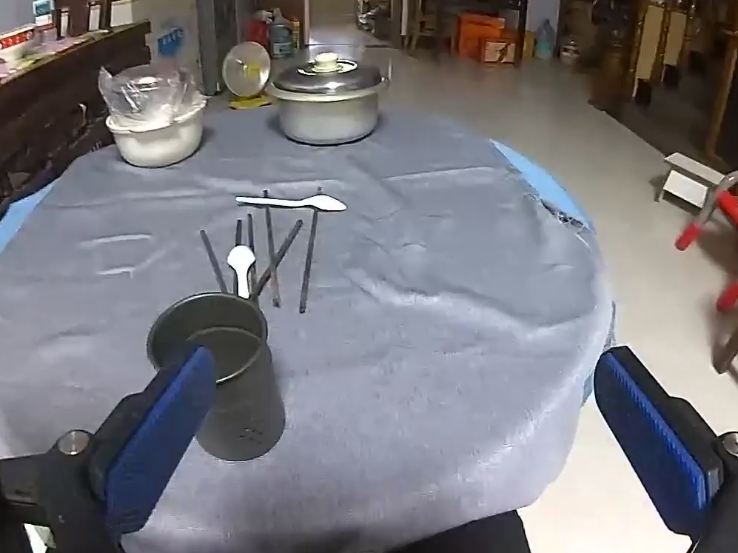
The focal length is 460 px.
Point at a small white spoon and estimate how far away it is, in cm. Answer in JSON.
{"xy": [326, 203], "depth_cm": 59.6}
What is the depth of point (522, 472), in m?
0.291
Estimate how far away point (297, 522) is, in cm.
24.5
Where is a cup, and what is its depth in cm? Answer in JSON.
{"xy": [243, 423], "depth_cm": 25.9}
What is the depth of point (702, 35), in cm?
283.5
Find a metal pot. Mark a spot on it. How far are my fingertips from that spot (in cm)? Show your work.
Where the fingertips would meet: at (405, 337), depth ≈ 12.9 cm
Metal pot: at (326, 96), depth ≈ 70.7 cm
Ahead = object depth - fingertip depth = 70.7 - 12.9 = 57.8 cm
Right of the fingertips ≈ -12.3 cm
Down from the fingertips ≈ -22.2 cm
Distance = √(ahead² + right² + down²) = √(57.8² + (-12.3)² + (-22.2)²) = 63.1 cm
